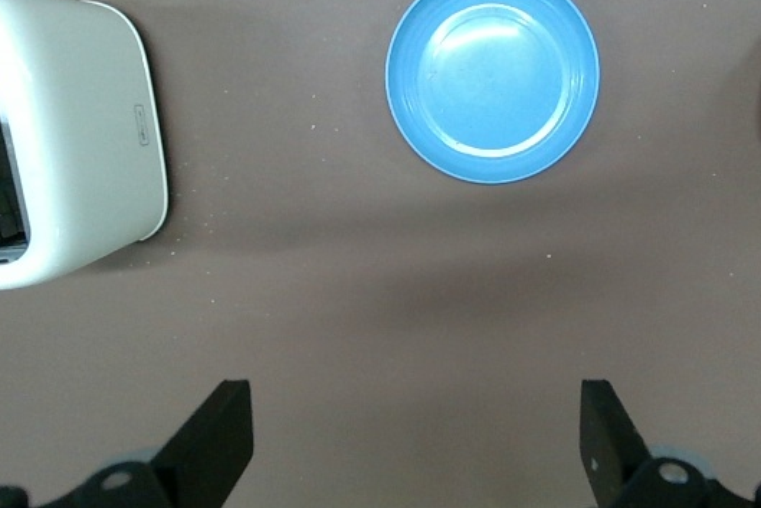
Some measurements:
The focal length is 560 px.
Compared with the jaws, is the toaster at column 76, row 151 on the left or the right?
left
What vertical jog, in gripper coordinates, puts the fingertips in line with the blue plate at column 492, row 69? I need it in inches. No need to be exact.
5 in up
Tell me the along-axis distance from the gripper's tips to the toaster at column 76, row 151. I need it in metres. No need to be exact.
roughly 0.26 m
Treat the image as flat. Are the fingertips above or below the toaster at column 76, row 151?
below
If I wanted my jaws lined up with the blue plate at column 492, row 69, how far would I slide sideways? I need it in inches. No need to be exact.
2 in right
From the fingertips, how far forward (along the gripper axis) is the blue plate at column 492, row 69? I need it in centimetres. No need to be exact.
roughly 38 cm
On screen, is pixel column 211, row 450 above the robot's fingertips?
no
